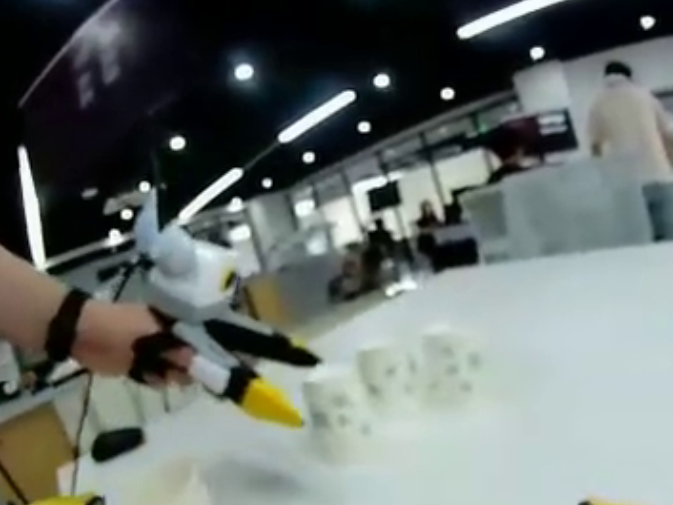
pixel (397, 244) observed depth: 5.48 m
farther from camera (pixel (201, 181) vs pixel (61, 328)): Pixel (201, 181)
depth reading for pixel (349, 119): 5.48 m
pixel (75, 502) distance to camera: 0.08 m
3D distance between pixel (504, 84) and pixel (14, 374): 7.79 m
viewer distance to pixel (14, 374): 4.08 m
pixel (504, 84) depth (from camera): 4.92 m
